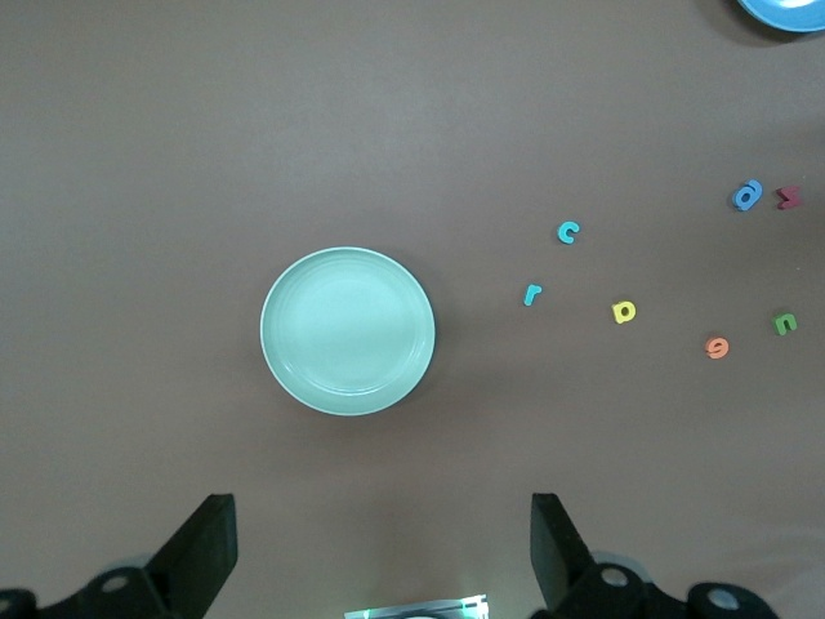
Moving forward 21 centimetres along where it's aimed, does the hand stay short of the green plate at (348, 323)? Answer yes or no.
Yes

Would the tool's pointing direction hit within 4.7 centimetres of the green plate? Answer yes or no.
No

